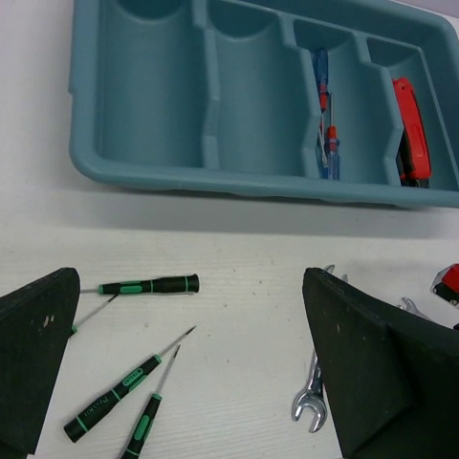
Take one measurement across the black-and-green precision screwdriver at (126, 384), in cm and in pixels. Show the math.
Physical size ≈ 14.3 cm
Endpoints: (68, 435), (192, 327)
Size in the image = sqrt((192 - 68)^2 + (435 - 327)^2) = 164 px
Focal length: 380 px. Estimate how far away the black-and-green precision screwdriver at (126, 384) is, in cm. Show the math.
Depth = focal length * physical size / size in the image = 380 * 14.3 / 164 = 33.1 cm
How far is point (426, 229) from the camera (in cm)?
51.8
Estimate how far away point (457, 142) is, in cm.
50.3
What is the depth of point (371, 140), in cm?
48.5
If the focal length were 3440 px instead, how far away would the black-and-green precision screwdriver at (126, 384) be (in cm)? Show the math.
Depth = focal length * physical size / size in the image = 3440 * 14.3 / 164 = 300.0 cm
